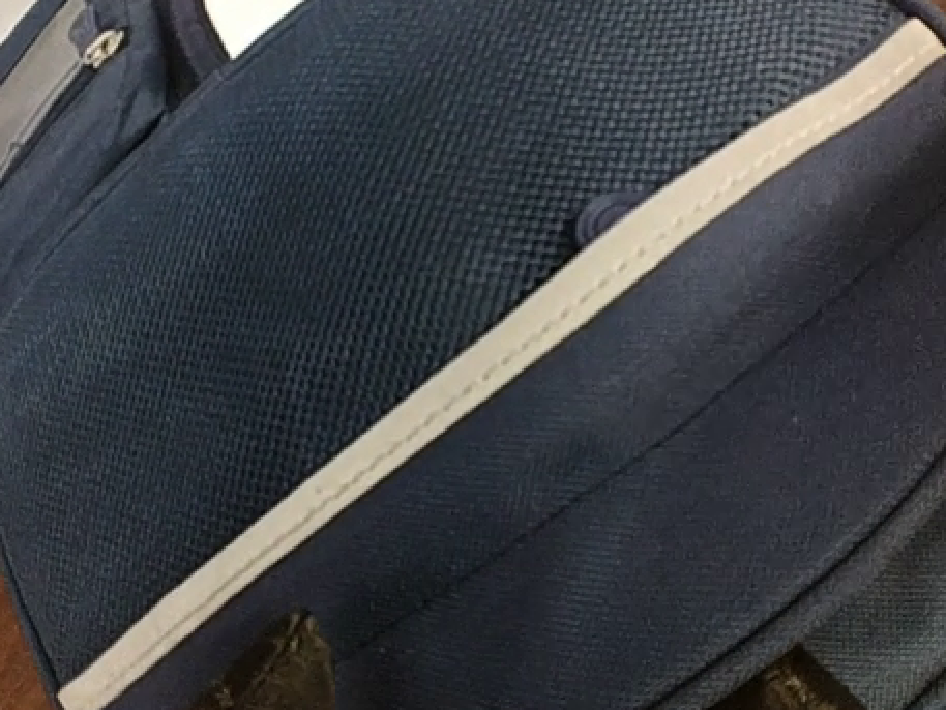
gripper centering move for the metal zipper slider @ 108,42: 121 mm to the left, then 82 mm up.
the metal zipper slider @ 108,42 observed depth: 170 mm.
